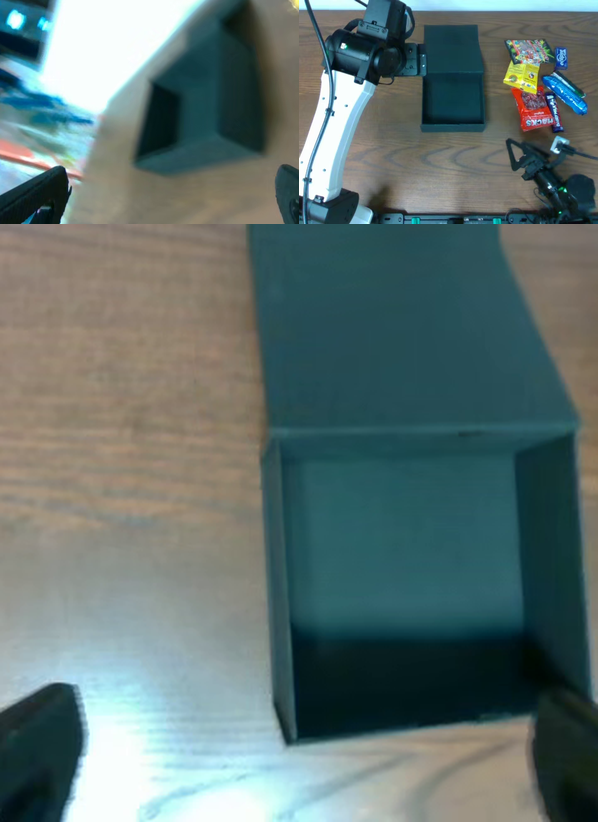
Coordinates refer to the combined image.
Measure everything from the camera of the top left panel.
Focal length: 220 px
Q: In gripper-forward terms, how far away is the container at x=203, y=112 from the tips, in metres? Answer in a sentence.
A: The approach-axis offset between the TCP and the container at x=203, y=112 is 0.253 metres.
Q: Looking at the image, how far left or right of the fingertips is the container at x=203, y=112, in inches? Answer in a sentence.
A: The left/right displacement of the container at x=203, y=112 relative to the tool tip is 2.3 inches to the right.
